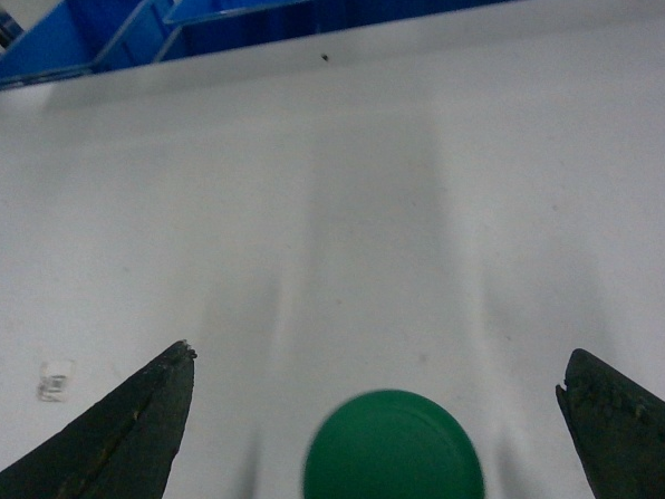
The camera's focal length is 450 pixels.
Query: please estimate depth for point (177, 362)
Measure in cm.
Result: 9.2 cm
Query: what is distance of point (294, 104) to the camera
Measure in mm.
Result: 280 mm
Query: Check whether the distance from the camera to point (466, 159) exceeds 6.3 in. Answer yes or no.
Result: Yes
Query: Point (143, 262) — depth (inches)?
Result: 9.5 in
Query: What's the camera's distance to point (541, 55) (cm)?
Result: 25.5 cm
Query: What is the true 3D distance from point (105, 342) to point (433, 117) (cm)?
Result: 20.7 cm
